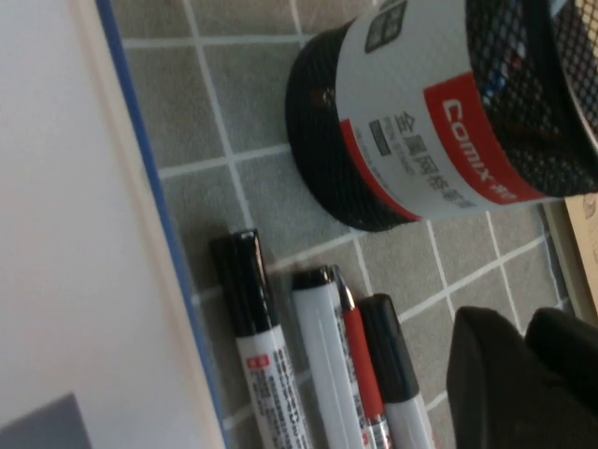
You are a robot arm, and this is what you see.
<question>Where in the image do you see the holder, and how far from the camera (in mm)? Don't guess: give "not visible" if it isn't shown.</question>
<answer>(420,123), 162 mm</answer>
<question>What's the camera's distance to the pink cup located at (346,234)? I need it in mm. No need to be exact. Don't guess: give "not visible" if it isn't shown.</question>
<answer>not visible</answer>
